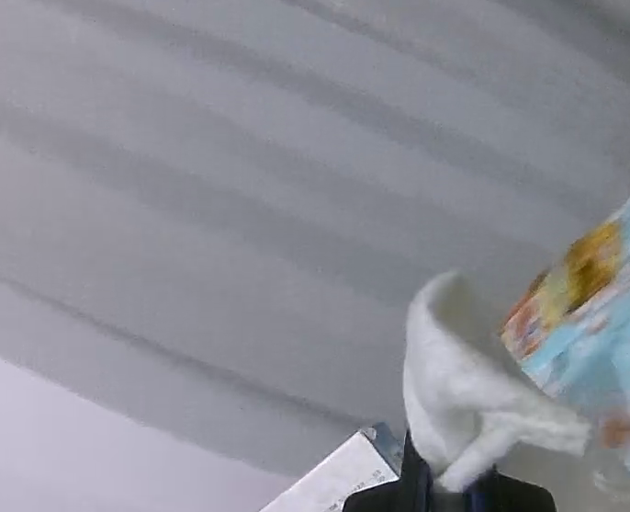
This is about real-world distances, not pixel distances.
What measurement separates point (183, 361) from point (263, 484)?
1.259 ft

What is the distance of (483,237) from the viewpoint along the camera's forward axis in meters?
1.190

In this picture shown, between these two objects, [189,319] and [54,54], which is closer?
[54,54]

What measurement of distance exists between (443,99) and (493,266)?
1.291 feet

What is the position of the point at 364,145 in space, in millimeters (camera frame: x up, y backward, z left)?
(222, -1134, -94)

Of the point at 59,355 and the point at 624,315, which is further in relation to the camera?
the point at 59,355

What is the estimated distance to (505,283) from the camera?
123.1 cm

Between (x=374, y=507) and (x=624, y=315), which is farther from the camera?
(x=624, y=315)

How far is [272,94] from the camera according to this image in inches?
43.54

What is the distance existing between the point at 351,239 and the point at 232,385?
547mm

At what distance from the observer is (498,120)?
106.7 cm

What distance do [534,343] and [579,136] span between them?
2.386ft

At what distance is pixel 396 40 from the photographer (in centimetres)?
102.5

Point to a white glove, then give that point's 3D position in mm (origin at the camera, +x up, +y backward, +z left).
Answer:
[467,389], at (-24, -97, -27)

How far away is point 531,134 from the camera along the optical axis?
106.9 cm

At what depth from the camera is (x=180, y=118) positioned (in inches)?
45.43

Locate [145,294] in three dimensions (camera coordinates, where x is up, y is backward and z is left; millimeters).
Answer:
(-89, -1385, 429)

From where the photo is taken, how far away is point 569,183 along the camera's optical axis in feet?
3.618
